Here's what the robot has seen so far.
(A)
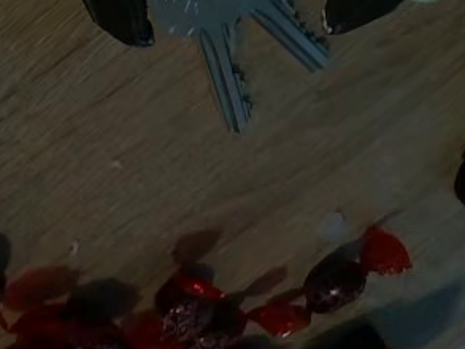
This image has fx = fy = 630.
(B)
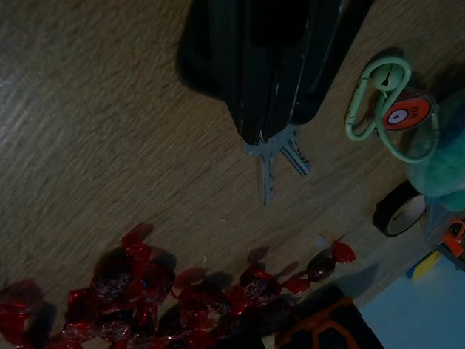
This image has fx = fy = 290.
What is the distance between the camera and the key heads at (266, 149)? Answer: about 136 mm
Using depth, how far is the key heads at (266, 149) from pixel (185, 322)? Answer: about 113 mm
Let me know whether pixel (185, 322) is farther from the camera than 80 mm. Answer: yes
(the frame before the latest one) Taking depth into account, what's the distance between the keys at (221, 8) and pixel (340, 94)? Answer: about 55 mm
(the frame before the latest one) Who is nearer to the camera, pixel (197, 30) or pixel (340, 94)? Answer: pixel (197, 30)
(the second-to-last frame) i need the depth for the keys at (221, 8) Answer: about 126 mm
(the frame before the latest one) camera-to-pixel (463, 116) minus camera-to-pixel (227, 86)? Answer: about 59 mm
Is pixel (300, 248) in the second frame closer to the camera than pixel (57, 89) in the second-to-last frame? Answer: no
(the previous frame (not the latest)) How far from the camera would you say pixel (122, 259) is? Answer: about 176 mm
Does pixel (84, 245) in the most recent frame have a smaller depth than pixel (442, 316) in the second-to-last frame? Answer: yes
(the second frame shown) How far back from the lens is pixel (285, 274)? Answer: about 222 mm
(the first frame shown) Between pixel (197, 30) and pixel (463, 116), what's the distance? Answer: about 112 mm
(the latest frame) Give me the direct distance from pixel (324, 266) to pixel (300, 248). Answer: about 30 mm
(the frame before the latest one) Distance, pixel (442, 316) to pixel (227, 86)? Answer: about 222 mm
